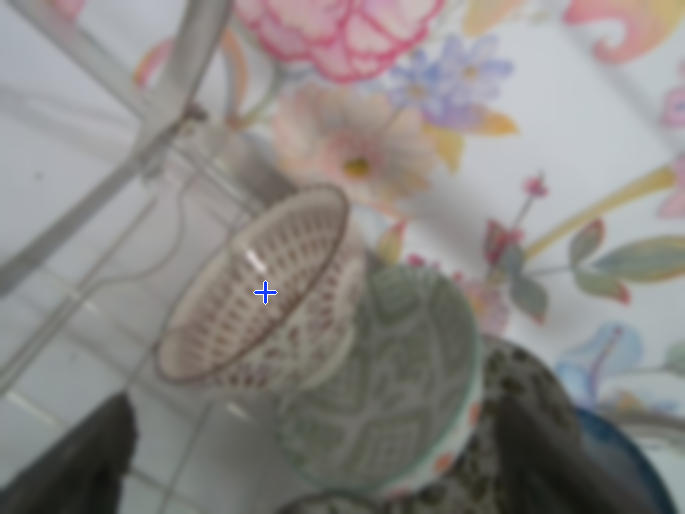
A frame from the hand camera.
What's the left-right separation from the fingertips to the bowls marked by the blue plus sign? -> 0.026 m to the left
